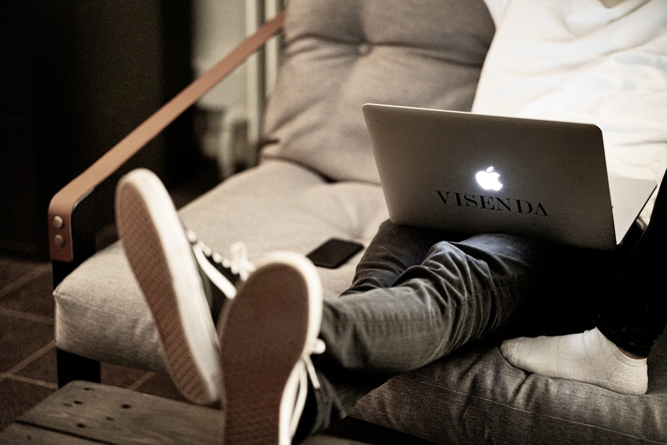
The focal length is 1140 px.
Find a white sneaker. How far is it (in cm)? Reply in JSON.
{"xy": [176, 283], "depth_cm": 133.3}
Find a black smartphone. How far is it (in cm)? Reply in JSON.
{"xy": [334, 253], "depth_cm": 189.1}
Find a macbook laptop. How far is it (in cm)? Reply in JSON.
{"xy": [501, 175], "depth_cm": 153.3}
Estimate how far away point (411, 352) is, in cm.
142.5
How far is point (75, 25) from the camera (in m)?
2.40
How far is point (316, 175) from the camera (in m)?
2.31
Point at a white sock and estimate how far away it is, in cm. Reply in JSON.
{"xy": [579, 360], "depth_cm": 155.2}
